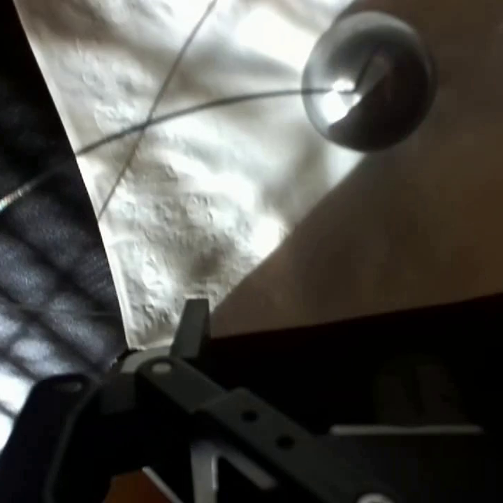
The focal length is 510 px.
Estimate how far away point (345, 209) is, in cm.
18.3
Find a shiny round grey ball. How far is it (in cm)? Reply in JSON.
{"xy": [369, 75], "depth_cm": 16.4}
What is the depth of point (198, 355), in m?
0.127
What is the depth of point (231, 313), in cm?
20.1
